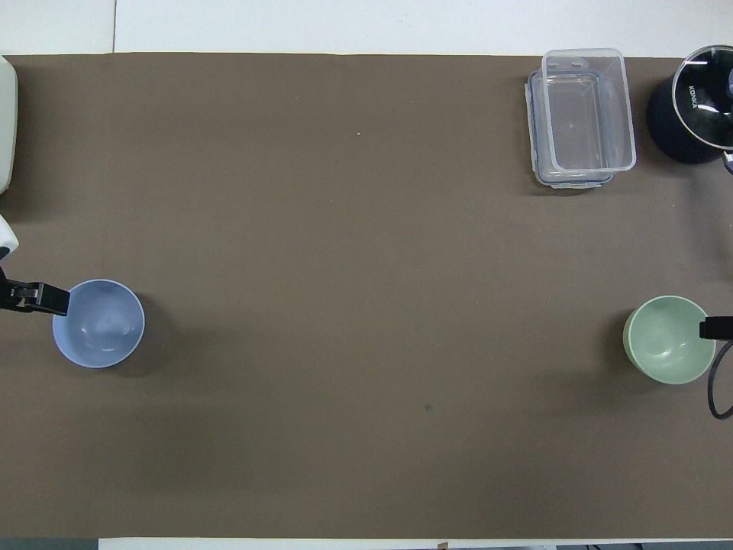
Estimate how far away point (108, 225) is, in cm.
86.8
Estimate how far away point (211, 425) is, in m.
0.84
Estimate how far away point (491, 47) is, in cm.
90.7
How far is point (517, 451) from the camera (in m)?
0.83
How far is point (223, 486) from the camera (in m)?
0.82
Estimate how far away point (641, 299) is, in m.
0.85
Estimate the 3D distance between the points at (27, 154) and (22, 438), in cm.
46.5
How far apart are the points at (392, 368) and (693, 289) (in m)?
0.51
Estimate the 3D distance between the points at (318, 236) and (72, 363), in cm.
44.2
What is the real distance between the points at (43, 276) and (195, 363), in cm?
28.8
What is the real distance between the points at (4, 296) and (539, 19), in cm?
92.8
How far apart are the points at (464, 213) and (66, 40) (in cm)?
75.1
